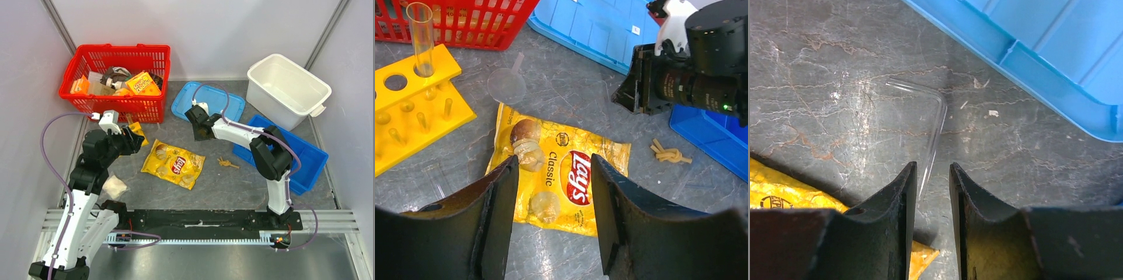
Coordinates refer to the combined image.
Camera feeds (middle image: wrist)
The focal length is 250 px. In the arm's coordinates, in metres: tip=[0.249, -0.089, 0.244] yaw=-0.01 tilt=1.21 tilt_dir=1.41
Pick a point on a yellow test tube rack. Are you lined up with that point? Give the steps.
Yellow test tube rack: pixel (396, 113)
Spot straight below the gripper: (496, 190)
Offset right in the image ≈ -0.139 m
Offset up in the image ≈ 0.093 m
Image right, in the arm's axes = (cos(yaw), sin(yaw)) = (cos(-0.01), sin(-0.01)) = (1.000, -0.010)
Image up, in the arm's axes = (-sin(yaw), cos(yaw)) = (0.010, 1.000)
Move = offset right × image right + offset up × image up = -0.139 × (1.000, -0.010) + 0.093 × (0.010, 1.000) = (-0.138, 0.094) m
Goal = tip + move = (0.249, -0.089) + (-0.138, 0.094) = (0.111, 0.005) m
Distance to move = √((-0.138)² + 0.094²) = 0.167 m
Lined up (within 0.02 m)? 0.167 ≥ 0.02, so no
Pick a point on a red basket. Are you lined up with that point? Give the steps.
Red basket: pixel (446, 16)
Spot straight below the gripper: (496, 190)
Offset right in the image ≈ -0.091 m
Offset up in the image ≈ 0.205 m
Image right, in the arm's axes = (cos(yaw), sin(yaw)) = (cos(-0.01), sin(-0.01)) = (1.000, -0.010)
Image up, in the arm's axes = (-sin(yaw), cos(yaw)) = (0.010, 1.000)
Move = offset right × image right + offset up × image up = -0.091 × (1.000, -0.010) + 0.205 × (0.010, 1.000) = (-0.089, 0.206) m
Goal = tip + move = (0.249, -0.089) + (-0.089, 0.206) = (0.160, 0.117) m
Distance to move = √((-0.089)² + 0.206²) = 0.224 m
Lined up (within 0.02 m)? 0.224 ≥ 0.02, so no
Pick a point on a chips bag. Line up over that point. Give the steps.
Chips bag: pixel (560, 173)
Spot straight below the gripper: (496, 190)
Offset right in the image ≈ 0.091 m
Offset up in the image ≈ 0.027 m
Image right, in the arm's axes = (cos(yaw), sin(yaw)) = (cos(-0.01), sin(-0.01)) = (1.000, -0.010)
Image up, in the arm's axes = (-sin(yaw), cos(yaw)) = (0.010, 1.000)
Move = offset right × image right + offset up × image up = 0.091 × (1.000, -0.010) + 0.027 × (0.010, 1.000) = (0.091, 0.026) m
Goal = tip + move = (0.249, -0.089) + (0.091, 0.026) = (0.340, -0.063) m
Distance to move = √(0.091² + 0.026²) = 0.095 m
Lined up to begin with (within 0.02 m)? 0.095 ≥ 0.02, so no
